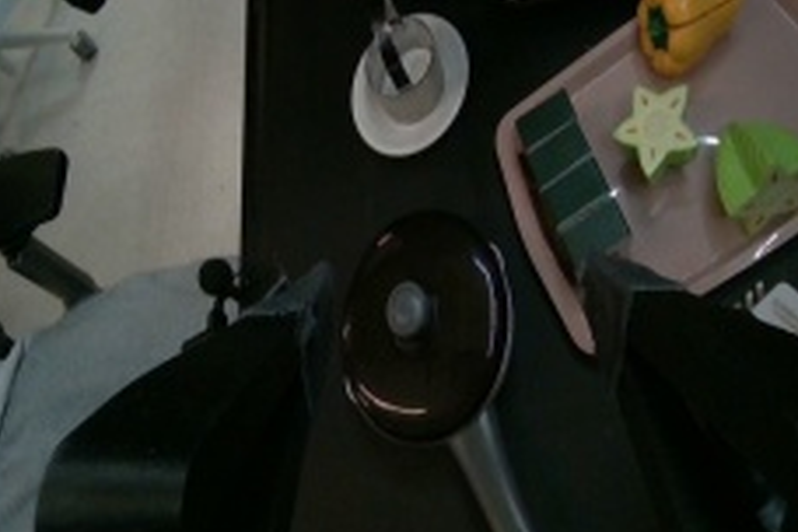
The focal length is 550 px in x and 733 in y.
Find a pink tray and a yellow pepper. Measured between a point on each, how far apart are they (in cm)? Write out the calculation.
Pink tray: pixel (792, 57), depth: about 36.9 cm
Yellow pepper: pixel (680, 12), depth: about 36.3 cm
Gap in the image plane: about 8.2 cm
Depth gap = 36.9 - 36.3 = 0.6 cm
Distance = sqrt(gap in the image plane^2 + depth gap^2) = sqrt(8.2^2 + 0.6^2) = 8.2 cm
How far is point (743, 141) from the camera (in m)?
0.341
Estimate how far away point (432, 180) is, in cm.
42.3
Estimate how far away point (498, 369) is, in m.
0.342
